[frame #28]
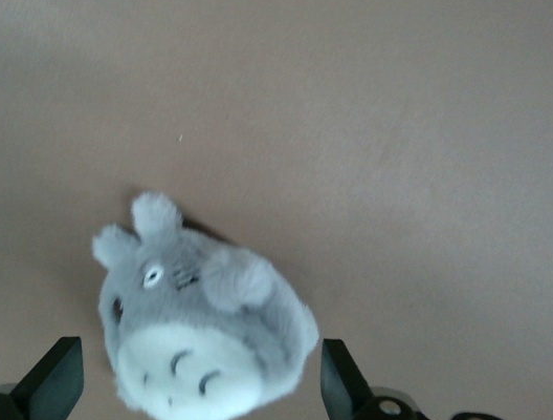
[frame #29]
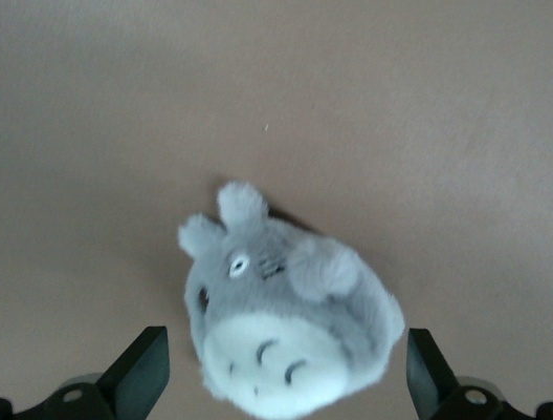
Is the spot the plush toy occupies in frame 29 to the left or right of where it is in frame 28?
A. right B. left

A.

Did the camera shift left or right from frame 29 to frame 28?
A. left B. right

B.

